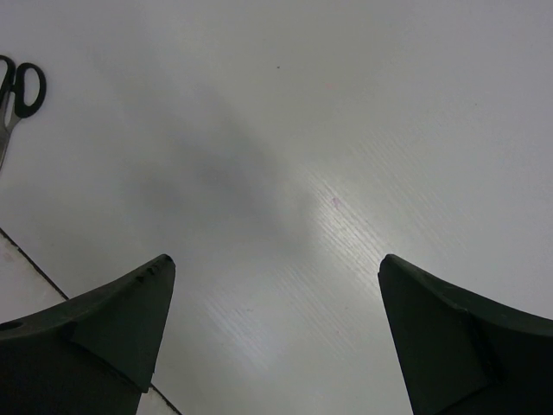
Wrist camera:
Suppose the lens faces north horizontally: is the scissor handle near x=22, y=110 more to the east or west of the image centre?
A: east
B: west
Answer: B
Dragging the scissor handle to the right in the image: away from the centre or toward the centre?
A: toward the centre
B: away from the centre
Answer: A
